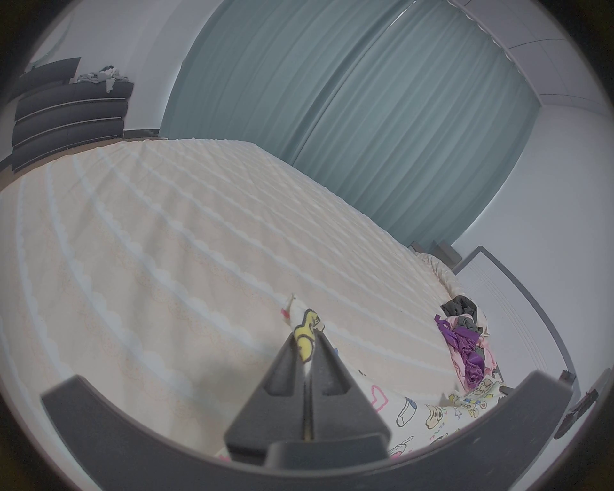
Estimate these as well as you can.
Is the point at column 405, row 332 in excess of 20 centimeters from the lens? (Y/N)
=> Y
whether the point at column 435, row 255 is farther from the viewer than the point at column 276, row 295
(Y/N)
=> Y
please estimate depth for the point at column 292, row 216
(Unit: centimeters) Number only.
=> 45.6
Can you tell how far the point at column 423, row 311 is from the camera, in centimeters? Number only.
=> 47.1
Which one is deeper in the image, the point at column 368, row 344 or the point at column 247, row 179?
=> point at column 247, row 179
